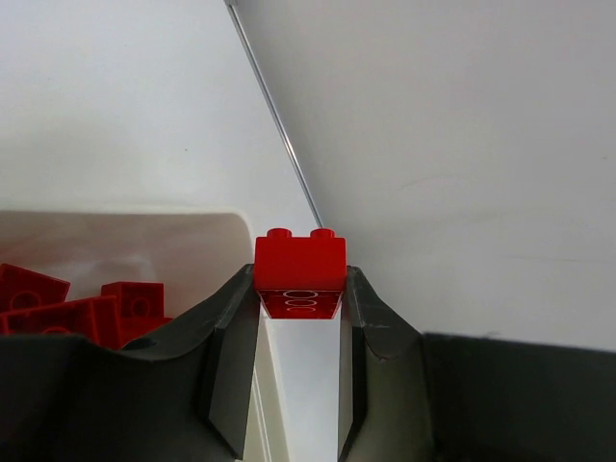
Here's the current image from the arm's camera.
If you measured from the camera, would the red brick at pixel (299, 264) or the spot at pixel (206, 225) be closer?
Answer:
The red brick at pixel (299, 264) is closer to the camera.
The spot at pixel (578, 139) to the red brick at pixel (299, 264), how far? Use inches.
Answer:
They're about 16.0 in apart.
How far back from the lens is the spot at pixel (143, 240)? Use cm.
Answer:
I'd estimate 21.5 cm.
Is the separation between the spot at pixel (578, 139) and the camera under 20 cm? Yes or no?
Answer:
No
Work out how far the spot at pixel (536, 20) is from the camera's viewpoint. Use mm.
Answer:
Roughly 367 mm.
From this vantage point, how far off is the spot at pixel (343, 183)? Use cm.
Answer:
Estimated at 52.1 cm.
